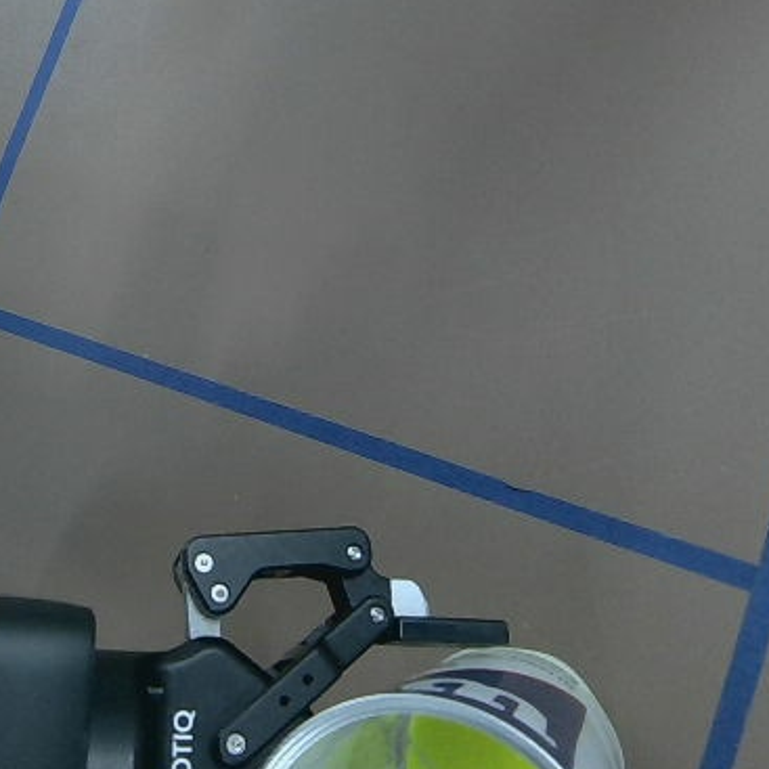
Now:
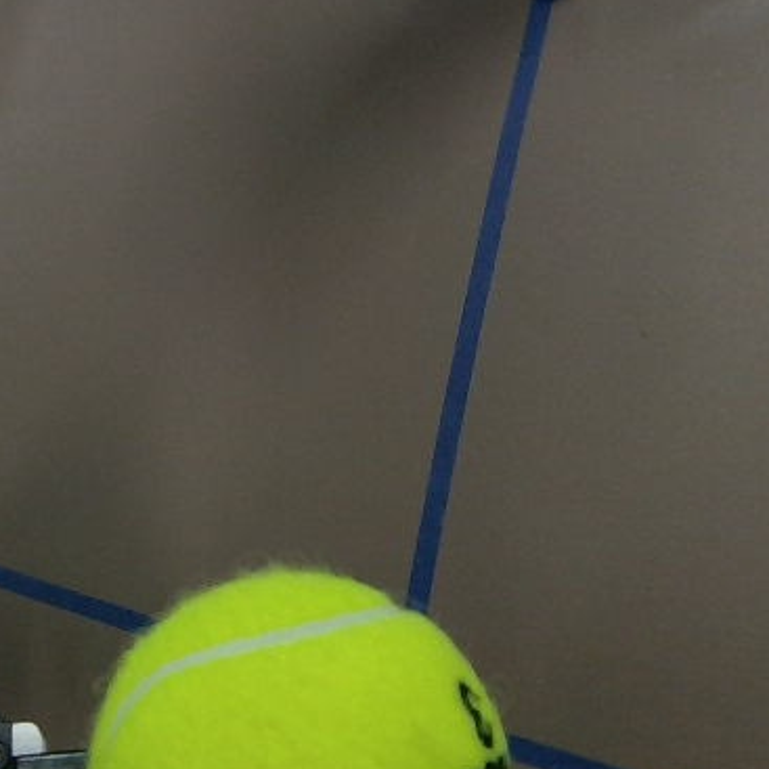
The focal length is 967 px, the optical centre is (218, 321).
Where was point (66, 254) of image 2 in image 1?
[356, 64]
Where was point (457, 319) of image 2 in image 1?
out of view
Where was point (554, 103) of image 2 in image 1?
out of view
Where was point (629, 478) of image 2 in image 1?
out of view
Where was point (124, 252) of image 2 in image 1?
[428, 62]
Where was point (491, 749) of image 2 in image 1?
out of view
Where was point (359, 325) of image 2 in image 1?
[730, 148]
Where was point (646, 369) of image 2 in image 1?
out of view
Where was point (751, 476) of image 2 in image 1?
out of view
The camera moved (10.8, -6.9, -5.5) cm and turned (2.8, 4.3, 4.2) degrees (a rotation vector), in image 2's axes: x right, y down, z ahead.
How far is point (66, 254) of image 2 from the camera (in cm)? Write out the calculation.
Same point in image 1: (356, 64)
Lens distortion: small
With the camera's turn undone = (356, 64) rotated by (-2.8, -4.3, -4.2) degrees = (264, 109)
Parallax in x = 264 - 66 = 198 px
Pixels from centre = 264 - 218 = 46 px
Depth = (focal length · move right - pixels from centre · move ahead) / parallax = (967 · 10.8 - 46 · (-5.5)) / 198 = (10443.6 - (-253)) / 198 = 10696.6 / 198 = 54.0 cm
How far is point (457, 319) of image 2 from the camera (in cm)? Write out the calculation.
Same point in image 1: out of view, so can't triangulate
Depth ≈ 46.1 cm
